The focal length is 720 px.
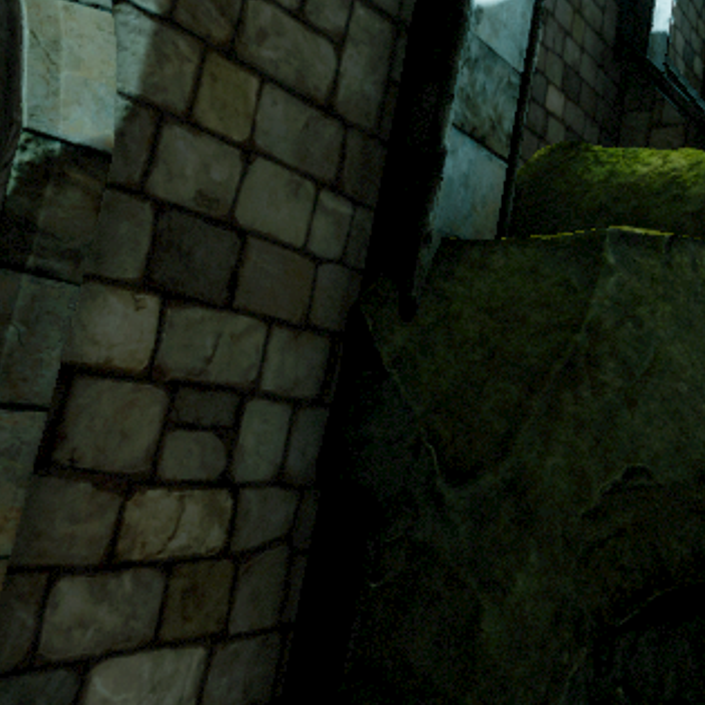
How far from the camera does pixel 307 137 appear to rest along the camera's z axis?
3.18m

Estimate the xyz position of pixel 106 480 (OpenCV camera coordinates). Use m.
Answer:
(-0.89, 0.44, 2.72)

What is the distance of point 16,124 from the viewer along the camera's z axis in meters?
2.17

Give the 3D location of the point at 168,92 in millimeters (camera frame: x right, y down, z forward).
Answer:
(-703, -1005, 2645)

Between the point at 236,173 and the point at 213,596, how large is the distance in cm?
175

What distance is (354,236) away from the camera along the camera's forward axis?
350 centimetres

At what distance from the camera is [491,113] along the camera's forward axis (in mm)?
3640

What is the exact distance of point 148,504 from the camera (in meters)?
2.86

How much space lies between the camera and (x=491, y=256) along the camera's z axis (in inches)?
131

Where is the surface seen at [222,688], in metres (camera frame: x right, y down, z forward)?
(-0.54, 1.37, 3.26)

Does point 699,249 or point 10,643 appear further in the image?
point 699,249

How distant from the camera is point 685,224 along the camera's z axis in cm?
368

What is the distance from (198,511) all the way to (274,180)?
141 centimetres

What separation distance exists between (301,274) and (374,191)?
64cm

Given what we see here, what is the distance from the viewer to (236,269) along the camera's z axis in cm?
301

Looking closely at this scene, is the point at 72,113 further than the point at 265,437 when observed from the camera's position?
No

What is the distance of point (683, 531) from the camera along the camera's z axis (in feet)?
8.54

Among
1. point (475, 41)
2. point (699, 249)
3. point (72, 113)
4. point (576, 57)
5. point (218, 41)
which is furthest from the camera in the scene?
point (576, 57)

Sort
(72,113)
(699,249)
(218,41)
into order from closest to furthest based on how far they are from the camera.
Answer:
(72,113), (218,41), (699,249)

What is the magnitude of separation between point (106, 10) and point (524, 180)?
3.15 meters

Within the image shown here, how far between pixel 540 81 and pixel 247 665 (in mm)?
6203

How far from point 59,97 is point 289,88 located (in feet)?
3.59

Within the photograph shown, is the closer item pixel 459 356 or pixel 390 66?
pixel 459 356
